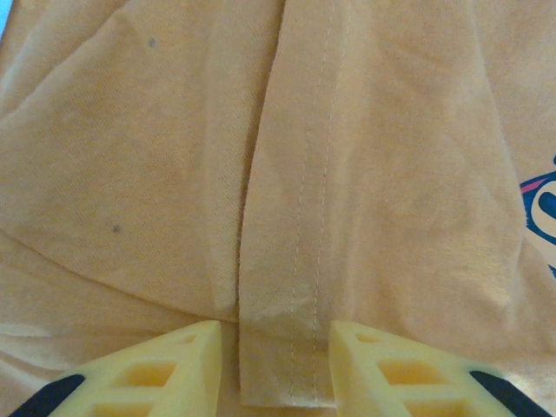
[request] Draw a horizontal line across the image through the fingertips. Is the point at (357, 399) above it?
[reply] no
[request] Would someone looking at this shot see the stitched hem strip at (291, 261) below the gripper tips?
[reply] no
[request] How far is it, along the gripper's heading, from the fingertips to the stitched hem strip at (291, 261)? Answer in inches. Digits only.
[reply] 0.6
